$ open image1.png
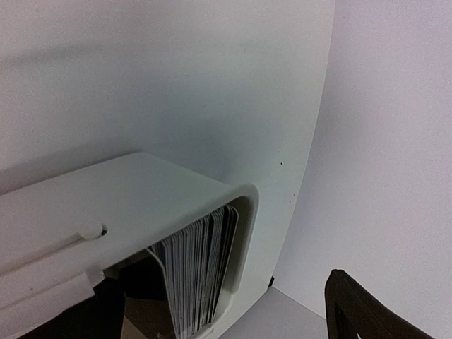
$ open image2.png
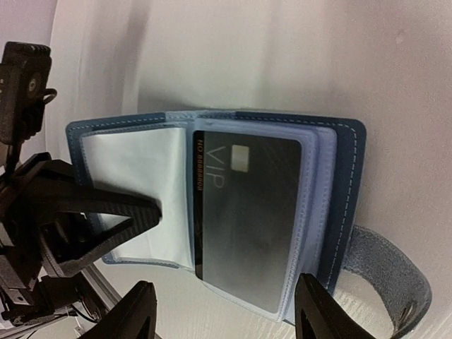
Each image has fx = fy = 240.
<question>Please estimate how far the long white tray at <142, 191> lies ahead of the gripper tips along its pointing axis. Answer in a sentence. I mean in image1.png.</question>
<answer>Projected onto the approach axis, the distance from the fingertips to the long white tray at <142, 191> comes to 10 mm.</answer>
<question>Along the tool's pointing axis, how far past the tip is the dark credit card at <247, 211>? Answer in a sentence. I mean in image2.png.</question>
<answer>In the gripper's forward direction, the gap from the tips to the dark credit card at <247, 211> measures 22 mm.</answer>
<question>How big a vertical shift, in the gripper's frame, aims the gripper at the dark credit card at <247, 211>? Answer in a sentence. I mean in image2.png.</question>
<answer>In the gripper frame, the vertical correction needed to align with the dark credit card at <247, 211> is 27 mm up.</answer>
